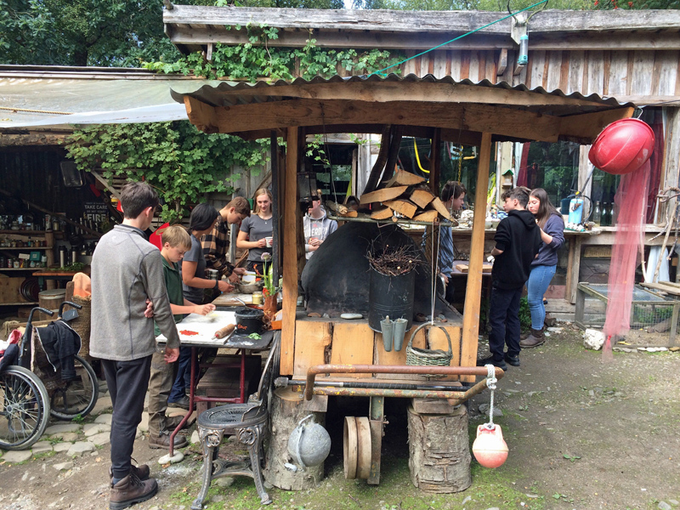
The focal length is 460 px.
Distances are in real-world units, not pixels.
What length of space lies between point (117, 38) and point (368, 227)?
11937 mm

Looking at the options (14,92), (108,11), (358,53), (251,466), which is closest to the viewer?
(251,466)

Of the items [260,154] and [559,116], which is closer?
[559,116]

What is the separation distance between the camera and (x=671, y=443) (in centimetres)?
408

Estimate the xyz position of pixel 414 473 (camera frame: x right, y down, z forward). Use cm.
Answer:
(55, 161, 340)

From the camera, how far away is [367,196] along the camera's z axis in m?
3.55

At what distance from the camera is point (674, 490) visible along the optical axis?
3.43 metres

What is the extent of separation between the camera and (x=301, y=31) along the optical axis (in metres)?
6.85

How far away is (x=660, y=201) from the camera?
23.5ft

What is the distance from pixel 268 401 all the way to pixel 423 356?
127cm

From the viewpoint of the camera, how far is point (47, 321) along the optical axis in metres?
5.37

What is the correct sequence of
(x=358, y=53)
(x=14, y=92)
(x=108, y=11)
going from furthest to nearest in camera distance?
(x=108, y=11)
(x=358, y=53)
(x=14, y=92)

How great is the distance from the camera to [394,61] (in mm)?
7039

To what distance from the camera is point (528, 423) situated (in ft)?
14.6

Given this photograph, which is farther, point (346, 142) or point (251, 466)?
point (346, 142)

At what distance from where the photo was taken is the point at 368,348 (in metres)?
3.56

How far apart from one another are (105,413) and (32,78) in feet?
17.0

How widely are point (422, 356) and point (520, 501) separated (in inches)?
49.6

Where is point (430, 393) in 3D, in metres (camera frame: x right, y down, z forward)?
(0.63, 0.96, 3.21)

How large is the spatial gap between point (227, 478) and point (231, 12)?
611cm

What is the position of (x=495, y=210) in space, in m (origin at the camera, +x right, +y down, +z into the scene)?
(2.63, -0.76, 7.85)

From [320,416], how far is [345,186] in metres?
7.31
